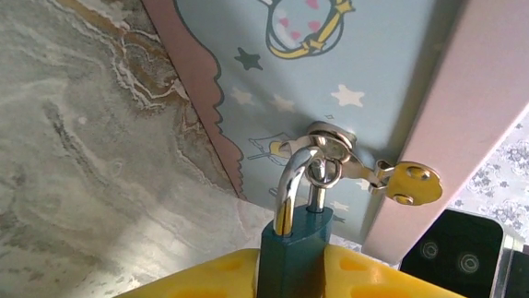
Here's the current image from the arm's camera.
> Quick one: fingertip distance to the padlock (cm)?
1.6 centimeters
